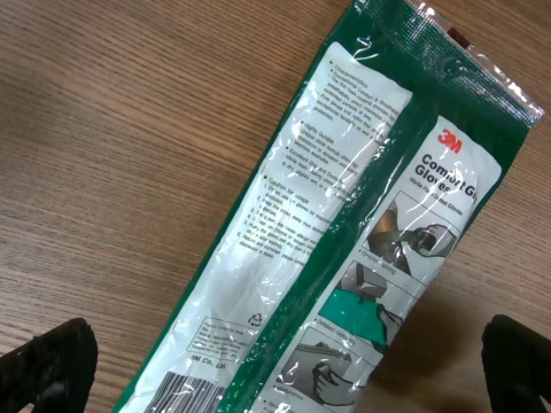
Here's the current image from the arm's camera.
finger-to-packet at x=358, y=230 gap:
0.122 m
